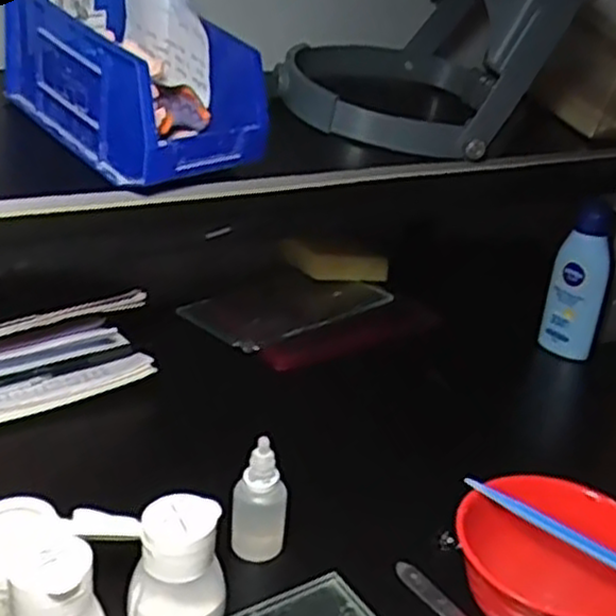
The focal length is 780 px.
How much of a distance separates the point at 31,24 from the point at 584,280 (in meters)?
0.501

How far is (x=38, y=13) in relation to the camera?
19.87 inches

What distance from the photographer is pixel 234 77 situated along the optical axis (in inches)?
20.32

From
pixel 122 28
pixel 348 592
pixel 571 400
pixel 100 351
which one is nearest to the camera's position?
pixel 348 592

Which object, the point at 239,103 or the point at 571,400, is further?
the point at 571,400

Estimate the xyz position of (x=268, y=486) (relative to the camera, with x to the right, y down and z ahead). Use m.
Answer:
(-0.023, 0.102, 0.444)

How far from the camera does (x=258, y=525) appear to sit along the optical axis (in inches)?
18.08

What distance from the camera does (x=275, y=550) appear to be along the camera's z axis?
0.462 m

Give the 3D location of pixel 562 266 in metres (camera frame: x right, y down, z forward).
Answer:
(0.236, -0.039, 0.714)

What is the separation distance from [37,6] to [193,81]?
0.353 ft

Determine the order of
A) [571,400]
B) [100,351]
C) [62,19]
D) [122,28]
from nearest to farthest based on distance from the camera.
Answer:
[62,19] < [122,28] < [100,351] < [571,400]

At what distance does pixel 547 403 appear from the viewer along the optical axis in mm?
762

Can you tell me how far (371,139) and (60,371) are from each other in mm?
312

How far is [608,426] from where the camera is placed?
0.724 meters

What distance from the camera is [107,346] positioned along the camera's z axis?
0.652 m

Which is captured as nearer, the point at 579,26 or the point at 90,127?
the point at 90,127

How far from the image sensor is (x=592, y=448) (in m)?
0.734

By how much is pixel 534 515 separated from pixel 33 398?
0.359 m

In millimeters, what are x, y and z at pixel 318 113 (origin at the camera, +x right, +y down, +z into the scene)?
(8, -160, 637)

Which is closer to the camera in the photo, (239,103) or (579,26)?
(239,103)

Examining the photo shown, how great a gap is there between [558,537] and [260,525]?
0.169 m

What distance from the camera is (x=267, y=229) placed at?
80.9 centimetres

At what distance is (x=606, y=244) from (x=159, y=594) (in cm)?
48.1
